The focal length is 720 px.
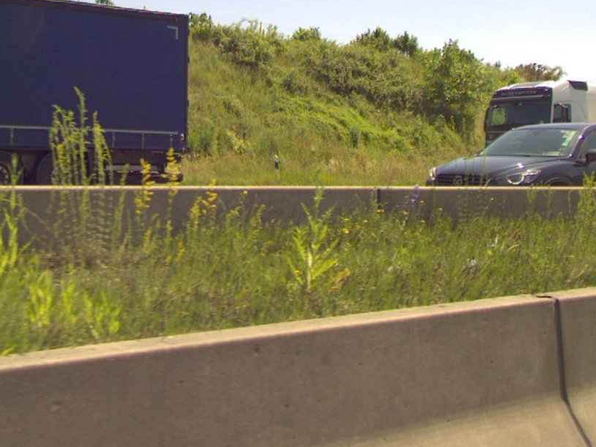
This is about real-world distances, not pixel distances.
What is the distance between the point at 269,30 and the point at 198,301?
3979 centimetres

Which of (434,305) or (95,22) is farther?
(95,22)

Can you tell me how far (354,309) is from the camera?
10.4 feet

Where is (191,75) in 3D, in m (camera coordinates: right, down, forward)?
(-2.40, -3.20, 15.85)

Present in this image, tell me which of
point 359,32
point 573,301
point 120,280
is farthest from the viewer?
point 359,32

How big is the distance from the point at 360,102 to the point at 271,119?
726cm

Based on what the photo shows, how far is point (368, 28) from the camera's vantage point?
176 feet

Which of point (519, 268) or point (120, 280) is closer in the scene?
point (120, 280)

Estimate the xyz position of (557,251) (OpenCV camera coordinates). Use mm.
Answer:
(1635, 154, 4981)

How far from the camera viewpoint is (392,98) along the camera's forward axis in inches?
1648

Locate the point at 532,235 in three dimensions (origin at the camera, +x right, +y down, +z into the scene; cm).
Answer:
(167, 6, 559)

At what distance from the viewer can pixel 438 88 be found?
42122mm

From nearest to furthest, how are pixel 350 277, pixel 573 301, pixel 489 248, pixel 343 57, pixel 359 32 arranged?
pixel 350 277 → pixel 573 301 → pixel 489 248 → pixel 343 57 → pixel 359 32

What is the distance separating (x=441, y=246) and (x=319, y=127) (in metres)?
30.3

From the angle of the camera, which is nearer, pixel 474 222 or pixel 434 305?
pixel 434 305

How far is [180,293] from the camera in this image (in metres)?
3.24

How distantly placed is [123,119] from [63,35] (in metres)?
2.10

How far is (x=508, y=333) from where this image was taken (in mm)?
3679

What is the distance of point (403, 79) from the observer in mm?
43300

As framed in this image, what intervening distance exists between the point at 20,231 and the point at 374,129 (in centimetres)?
3469

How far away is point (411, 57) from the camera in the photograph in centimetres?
4831

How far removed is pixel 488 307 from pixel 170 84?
510 inches

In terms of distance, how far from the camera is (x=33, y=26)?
44.3 feet
